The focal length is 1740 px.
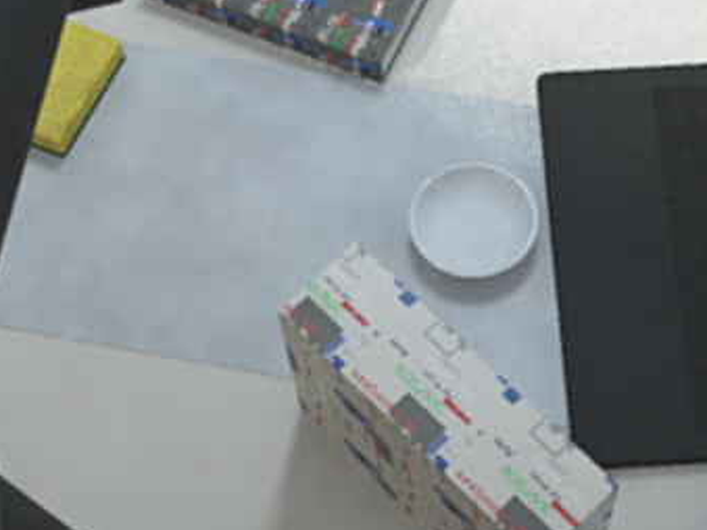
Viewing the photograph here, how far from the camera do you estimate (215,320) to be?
1.216 meters

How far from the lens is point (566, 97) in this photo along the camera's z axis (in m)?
1.265

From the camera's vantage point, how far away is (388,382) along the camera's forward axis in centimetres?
101.7

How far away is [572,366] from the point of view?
3.851ft

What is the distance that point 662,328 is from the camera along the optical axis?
118.1cm

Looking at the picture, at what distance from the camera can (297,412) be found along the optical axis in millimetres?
1185
